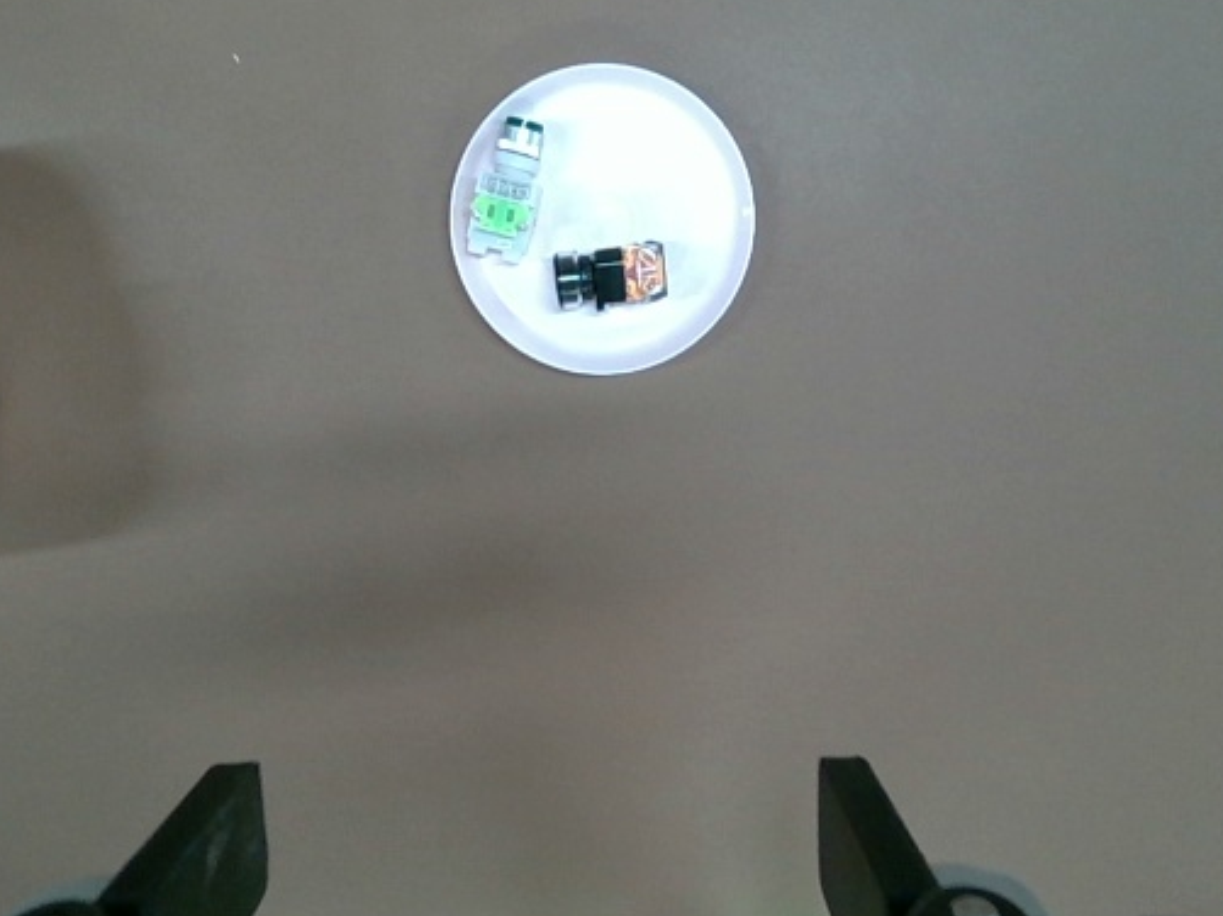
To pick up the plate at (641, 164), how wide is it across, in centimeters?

about 18.3 centimeters

